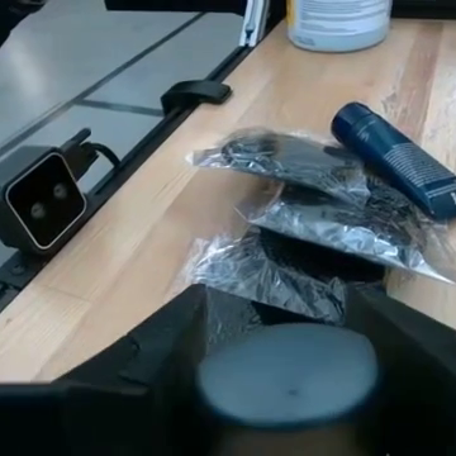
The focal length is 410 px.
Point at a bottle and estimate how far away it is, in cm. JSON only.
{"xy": [332, 25], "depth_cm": 39.5}
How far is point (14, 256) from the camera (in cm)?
23.6
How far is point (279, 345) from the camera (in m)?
0.079
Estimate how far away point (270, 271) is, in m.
0.187
